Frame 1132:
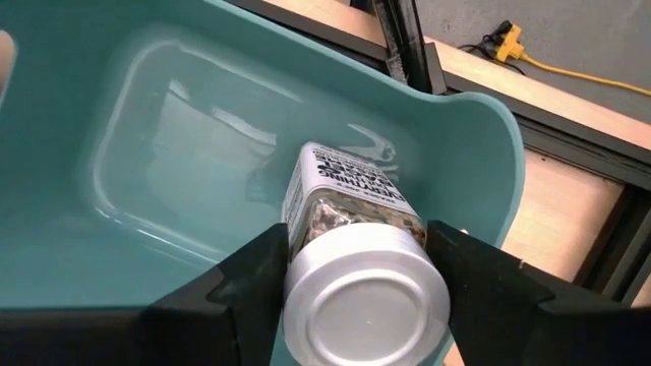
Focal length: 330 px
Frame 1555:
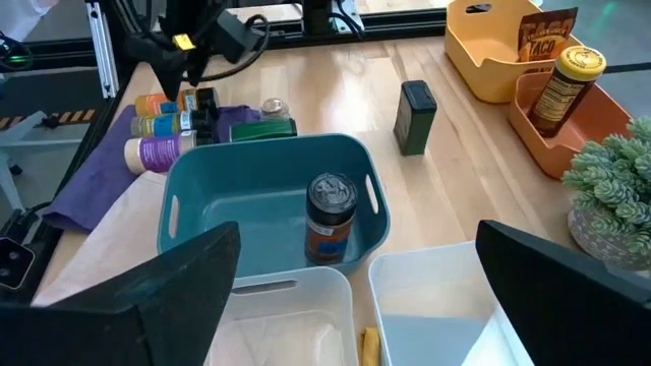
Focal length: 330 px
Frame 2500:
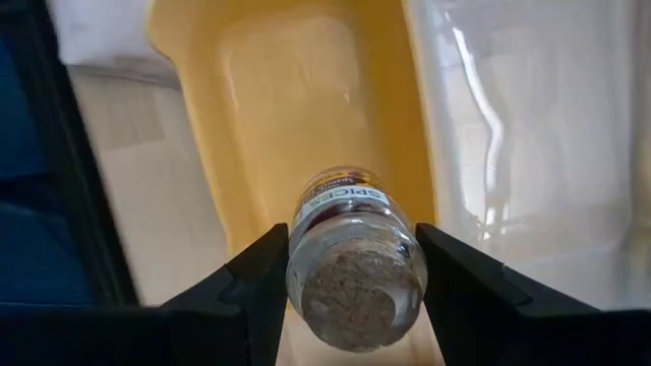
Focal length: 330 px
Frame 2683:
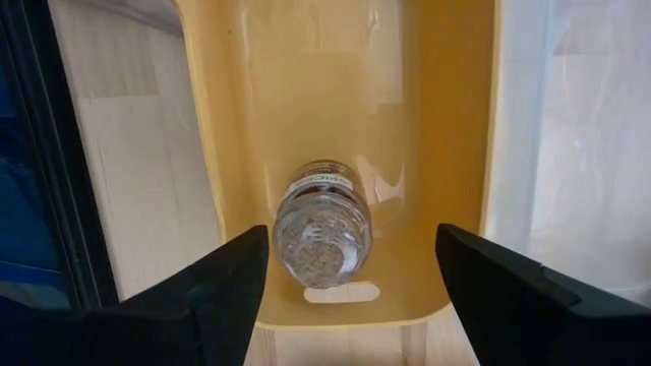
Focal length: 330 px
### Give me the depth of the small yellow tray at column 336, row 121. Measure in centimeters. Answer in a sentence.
The camera sees the small yellow tray at column 336, row 121 at a depth of 16.4 centimeters.

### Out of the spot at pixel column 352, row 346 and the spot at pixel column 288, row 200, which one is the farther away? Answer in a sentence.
For the spot at pixel column 352, row 346 versus the spot at pixel column 288, row 200, the deeper object is the spot at pixel column 352, row 346.

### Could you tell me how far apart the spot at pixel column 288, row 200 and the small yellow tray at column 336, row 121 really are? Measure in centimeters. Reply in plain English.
Straight-line distance, the spot at pixel column 288, row 200 to the small yellow tray at column 336, row 121: 5.6 centimeters.

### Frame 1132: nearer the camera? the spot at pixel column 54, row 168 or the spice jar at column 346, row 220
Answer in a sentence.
Of the spot at pixel column 54, row 168 and the spice jar at column 346, row 220, the lower depth value goes to the spice jar at column 346, row 220.

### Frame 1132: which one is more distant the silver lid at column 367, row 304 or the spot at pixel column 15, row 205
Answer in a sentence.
Comparing how far the silver lid at column 367, row 304 and the spot at pixel column 15, row 205 are from the camera, the farther is the spot at pixel column 15, row 205.

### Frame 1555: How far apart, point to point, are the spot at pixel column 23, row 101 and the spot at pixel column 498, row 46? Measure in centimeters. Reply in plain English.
Straight-line distance, the spot at pixel column 23, row 101 to the spot at pixel column 498, row 46: 239.4 centimeters.

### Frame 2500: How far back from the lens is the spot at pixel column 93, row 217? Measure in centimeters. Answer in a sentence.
The spot at pixel column 93, row 217 sits 20.8 centimeters from the camera.

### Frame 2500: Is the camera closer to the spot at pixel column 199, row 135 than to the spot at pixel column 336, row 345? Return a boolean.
False

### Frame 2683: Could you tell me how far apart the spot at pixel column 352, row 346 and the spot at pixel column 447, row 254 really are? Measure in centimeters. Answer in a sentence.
The spot at pixel column 352, row 346 and the spot at pixel column 447, row 254 are 12.9 centimeters apart.

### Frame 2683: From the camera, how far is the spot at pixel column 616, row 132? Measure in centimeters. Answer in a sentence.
Along the camera's viewing axis, the spot at pixel column 616, row 132 is 16.5 centimeters out.

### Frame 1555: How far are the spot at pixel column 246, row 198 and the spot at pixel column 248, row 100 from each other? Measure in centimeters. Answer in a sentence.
The distance from the spot at pixel column 246, row 198 to the spot at pixel column 248, row 100 is 21.3 centimeters.

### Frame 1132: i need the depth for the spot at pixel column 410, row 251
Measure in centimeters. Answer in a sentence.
In camera coordinates, the spot at pixel column 410, row 251 has a depth of 8.0 centimeters.

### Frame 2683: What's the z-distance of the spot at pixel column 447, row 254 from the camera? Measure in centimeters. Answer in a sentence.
From the look of it, the spot at pixel column 447, row 254 is 10.4 centimeters from the camera.

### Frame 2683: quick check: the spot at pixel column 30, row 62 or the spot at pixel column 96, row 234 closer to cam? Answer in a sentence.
For the spot at pixel column 30, row 62 versus the spot at pixel column 96, row 234, closer to the camera is the spot at pixel column 30, row 62.

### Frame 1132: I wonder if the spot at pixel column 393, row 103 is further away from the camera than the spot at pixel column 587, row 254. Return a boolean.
False

